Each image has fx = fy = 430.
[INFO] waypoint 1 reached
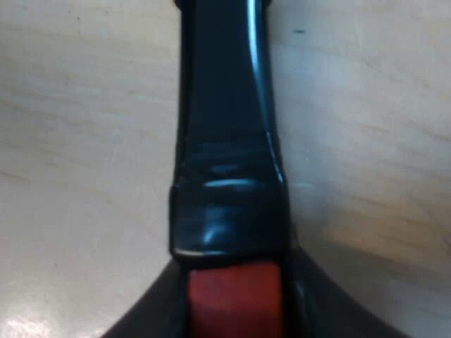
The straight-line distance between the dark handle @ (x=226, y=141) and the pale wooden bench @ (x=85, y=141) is 6.7 centimetres.
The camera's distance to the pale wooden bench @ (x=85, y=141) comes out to 14.2 centimetres.
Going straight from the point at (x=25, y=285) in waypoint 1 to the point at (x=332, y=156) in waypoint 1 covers 10.3 centimetres.
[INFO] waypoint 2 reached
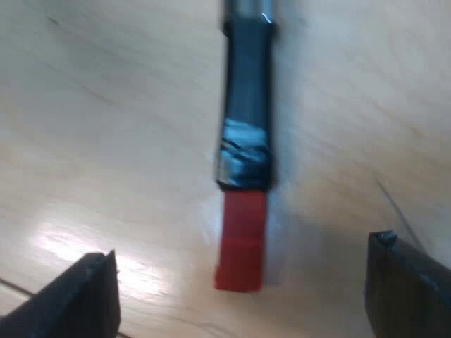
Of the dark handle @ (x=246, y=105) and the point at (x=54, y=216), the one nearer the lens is the dark handle @ (x=246, y=105).
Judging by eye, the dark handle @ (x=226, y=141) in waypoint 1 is 9.5 centimetres from the camera.
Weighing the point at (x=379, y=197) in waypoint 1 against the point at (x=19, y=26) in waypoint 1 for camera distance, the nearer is the point at (x=379, y=197) in waypoint 1.
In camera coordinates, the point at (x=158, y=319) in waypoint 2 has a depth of 21.3 centimetres.
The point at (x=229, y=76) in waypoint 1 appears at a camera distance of 9.8 centimetres.
